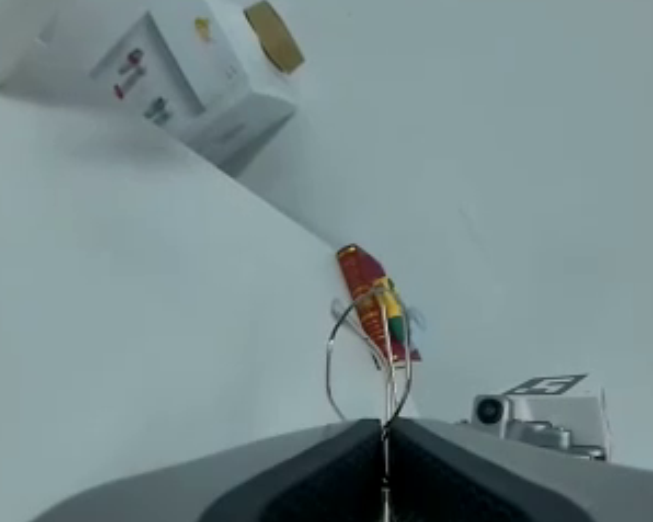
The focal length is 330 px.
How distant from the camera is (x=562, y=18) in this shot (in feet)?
1.975

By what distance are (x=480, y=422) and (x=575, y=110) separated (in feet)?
2.908

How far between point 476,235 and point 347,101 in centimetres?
49.4

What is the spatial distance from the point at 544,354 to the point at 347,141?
2.937 ft

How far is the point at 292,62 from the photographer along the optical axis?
0.662 meters

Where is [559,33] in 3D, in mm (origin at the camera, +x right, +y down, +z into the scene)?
(582, -597, 618)

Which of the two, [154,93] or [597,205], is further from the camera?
[597,205]

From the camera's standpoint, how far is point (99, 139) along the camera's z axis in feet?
0.987

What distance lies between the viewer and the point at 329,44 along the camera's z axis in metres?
0.753

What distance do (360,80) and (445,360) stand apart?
0.852 metres

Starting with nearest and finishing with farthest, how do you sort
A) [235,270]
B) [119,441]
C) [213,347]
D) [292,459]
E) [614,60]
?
[292,459]
[119,441]
[213,347]
[235,270]
[614,60]

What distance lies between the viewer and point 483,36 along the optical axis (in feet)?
2.195

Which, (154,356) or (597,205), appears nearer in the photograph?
(154,356)

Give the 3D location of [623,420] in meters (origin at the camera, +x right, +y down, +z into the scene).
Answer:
(1.144, 0.656, 0.922)

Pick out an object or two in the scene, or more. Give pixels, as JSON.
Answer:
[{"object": "glasses", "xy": [369, 354]}]

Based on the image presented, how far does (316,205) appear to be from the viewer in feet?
2.938

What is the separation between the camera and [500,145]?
74.7cm

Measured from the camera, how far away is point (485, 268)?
855mm
